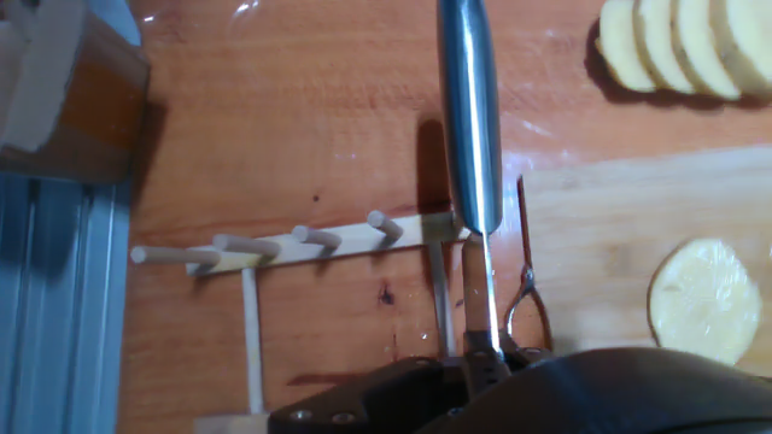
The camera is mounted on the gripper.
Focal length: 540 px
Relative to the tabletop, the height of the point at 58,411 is 0 inches.
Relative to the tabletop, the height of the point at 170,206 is 0 inches.
